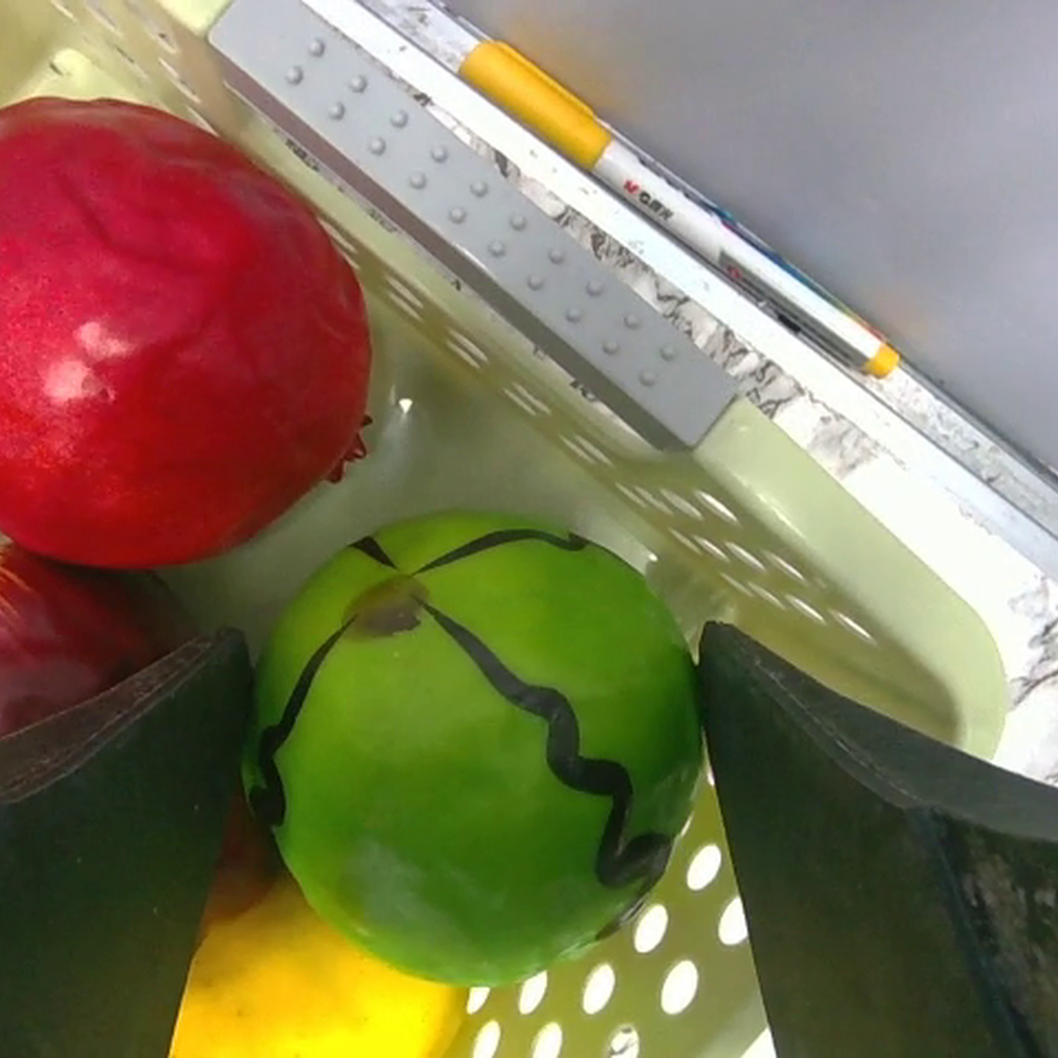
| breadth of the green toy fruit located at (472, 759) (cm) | 6.6 |
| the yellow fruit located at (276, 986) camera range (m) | 0.156 |
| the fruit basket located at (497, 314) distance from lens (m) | 0.122 |
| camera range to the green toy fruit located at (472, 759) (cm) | 11.1 |
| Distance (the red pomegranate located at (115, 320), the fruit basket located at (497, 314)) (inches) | 2.0 |
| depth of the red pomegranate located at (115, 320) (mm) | 113 |
